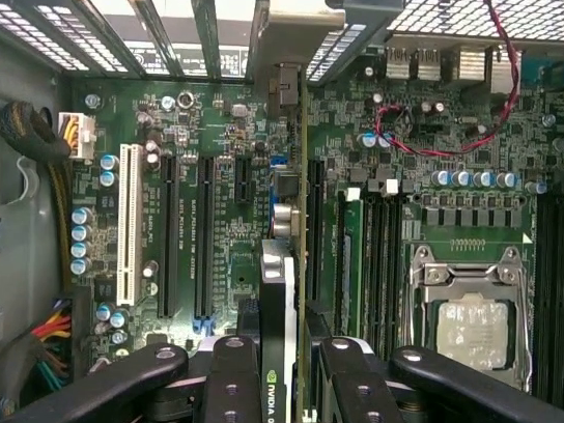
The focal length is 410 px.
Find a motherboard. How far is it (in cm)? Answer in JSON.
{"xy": [422, 241], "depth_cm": 24.1}
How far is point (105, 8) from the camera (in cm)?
14.0
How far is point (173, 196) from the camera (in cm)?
23.0
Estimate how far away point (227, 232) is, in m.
0.23
